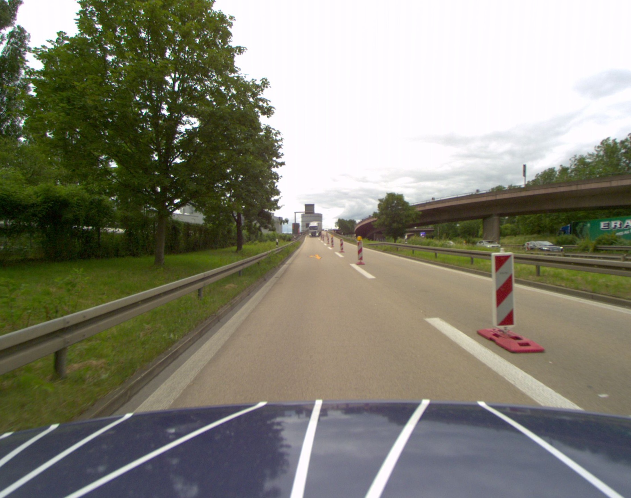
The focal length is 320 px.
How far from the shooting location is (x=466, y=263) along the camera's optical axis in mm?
14507

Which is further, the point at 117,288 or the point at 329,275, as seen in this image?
the point at 329,275

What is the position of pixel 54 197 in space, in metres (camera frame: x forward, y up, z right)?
(12.21, 1.95, -9.99)

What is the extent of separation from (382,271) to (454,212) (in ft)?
149

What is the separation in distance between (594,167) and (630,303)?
284ft

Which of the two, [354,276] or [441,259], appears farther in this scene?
[441,259]

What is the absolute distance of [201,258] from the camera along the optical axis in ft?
62.1

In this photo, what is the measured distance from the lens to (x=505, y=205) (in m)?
47.6

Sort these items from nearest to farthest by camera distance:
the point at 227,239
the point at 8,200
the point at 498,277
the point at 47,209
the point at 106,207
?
the point at 498,277, the point at 8,200, the point at 47,209, the point at 106,207, the point at 227,239

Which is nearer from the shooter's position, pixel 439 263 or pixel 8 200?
pixel 8 200

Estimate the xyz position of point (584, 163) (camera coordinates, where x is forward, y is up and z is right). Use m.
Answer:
(73.31, 20.13, 63.57)

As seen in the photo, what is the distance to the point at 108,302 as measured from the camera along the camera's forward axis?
721cm

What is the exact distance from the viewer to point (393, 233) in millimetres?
44476

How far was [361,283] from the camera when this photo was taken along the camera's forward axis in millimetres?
11535

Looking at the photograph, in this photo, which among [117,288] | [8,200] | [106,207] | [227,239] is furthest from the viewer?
[227,239]

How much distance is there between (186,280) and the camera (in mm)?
11254

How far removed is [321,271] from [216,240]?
757 inches

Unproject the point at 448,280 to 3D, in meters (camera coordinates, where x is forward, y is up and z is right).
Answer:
(11.48, -1.15, 4.87)

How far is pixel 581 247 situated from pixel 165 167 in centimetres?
3445

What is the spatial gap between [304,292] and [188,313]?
4.19m

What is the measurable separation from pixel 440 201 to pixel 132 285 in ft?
167

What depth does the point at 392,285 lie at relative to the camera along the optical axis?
11.0 m

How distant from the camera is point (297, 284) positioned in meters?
11.7
